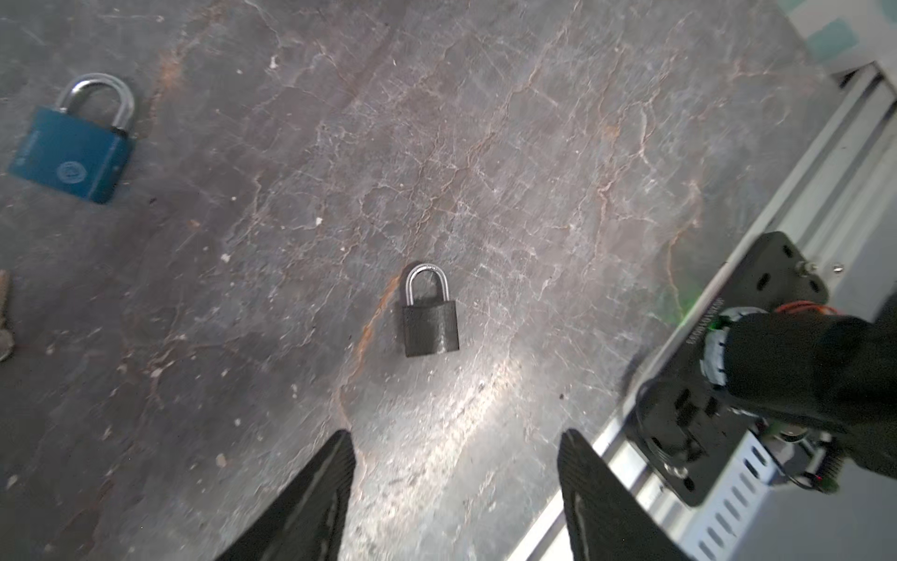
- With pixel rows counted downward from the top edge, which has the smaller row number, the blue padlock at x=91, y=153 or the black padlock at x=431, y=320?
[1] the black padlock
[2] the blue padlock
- [2] the blue padlock
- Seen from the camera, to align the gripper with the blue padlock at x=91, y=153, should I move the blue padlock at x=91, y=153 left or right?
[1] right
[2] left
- [1] right
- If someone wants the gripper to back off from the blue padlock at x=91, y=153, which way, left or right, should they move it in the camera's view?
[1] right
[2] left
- [1] right
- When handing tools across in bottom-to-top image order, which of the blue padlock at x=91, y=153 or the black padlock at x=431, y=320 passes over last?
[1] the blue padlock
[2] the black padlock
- [1] the blue padlock
